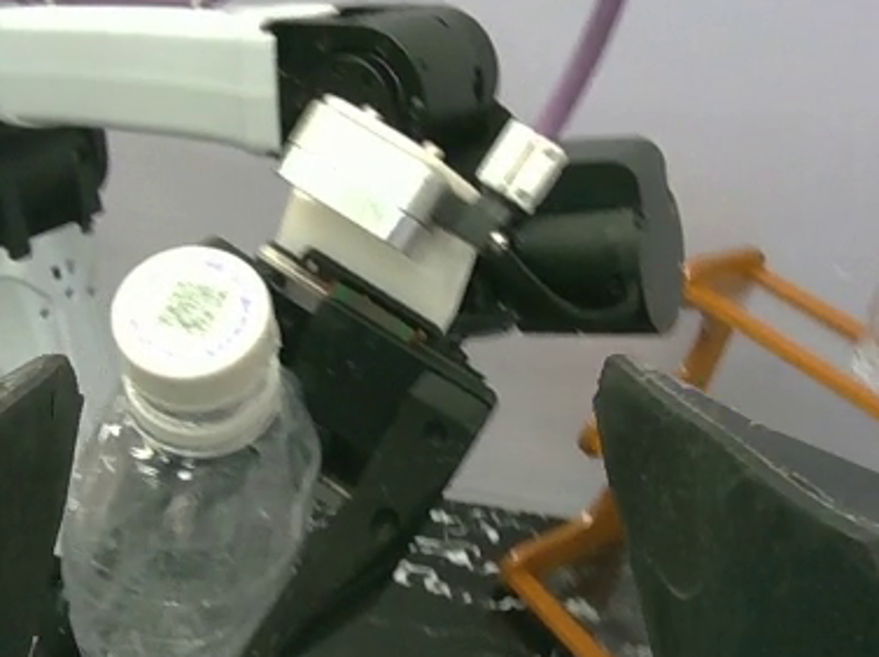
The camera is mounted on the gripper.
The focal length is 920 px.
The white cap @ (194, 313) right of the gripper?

no

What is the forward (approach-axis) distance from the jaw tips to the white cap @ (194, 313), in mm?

roughly 26 mm

